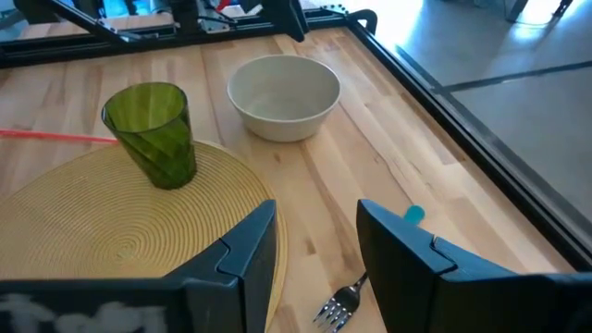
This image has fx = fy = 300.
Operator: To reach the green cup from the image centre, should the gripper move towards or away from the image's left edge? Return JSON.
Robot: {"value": "towards"}
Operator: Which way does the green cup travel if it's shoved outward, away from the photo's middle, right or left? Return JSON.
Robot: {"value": "left"}
